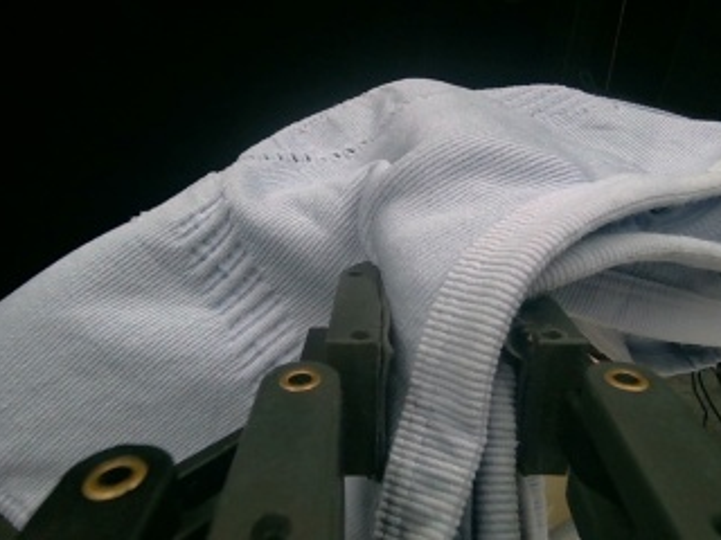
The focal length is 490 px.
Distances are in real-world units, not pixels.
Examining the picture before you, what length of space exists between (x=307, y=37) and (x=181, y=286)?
0.818 metres

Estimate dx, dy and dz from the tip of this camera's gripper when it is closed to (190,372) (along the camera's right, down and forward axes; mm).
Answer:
(-59, 20, 17)

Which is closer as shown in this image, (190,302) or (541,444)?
(541,444)

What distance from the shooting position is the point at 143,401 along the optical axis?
0.415 feet

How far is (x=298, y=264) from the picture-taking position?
0.138m

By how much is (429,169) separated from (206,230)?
0.241 ft

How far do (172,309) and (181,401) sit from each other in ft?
0.086

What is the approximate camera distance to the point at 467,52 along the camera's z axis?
3.620 feet

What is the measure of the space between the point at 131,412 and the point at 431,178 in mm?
94

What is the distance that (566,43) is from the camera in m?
1.073

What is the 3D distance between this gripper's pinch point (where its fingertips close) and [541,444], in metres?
0.043

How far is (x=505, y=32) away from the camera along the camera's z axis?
108.5 cm

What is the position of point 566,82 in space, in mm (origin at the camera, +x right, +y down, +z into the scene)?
(482, -440, 1112)

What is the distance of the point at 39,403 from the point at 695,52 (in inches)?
51.81

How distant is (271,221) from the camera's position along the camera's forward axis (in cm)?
14.3

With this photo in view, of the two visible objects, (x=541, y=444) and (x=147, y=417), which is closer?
(x=541, y=444)

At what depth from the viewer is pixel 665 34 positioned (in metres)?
1.019

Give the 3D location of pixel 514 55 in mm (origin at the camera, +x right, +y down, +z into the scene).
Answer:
(357, -498, 1108)

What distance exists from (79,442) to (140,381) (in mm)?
18

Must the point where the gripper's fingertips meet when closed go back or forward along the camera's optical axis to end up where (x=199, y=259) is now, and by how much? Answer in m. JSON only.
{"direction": "forward", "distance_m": 0.037}

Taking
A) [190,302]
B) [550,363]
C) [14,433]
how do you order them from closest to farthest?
[550,363] → [14,433] → [190,302]

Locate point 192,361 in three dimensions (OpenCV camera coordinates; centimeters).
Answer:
(-4.3, 2.4, 12.9)

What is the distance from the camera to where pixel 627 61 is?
1062mm

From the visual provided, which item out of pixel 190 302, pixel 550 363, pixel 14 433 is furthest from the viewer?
pixel 190 302

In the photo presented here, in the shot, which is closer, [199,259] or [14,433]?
[14,433]

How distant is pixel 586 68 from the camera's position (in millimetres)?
1089
